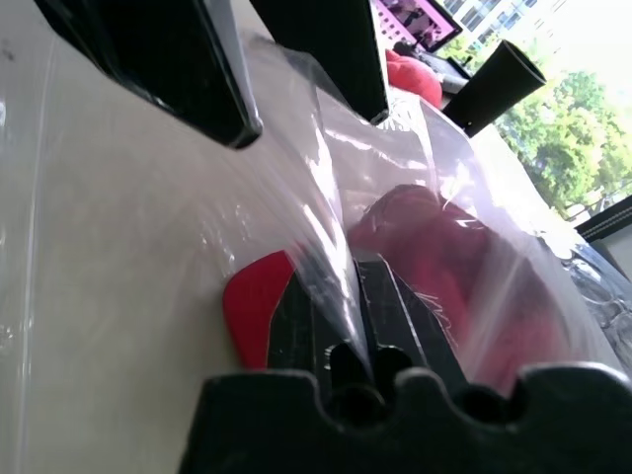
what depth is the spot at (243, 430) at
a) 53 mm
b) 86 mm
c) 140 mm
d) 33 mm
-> a
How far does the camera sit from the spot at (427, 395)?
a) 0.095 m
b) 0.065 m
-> b
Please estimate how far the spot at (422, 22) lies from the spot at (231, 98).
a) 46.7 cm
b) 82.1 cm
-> b
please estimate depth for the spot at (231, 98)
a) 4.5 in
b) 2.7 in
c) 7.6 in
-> b
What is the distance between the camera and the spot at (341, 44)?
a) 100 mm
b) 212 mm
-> a
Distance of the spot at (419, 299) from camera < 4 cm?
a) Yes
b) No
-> b
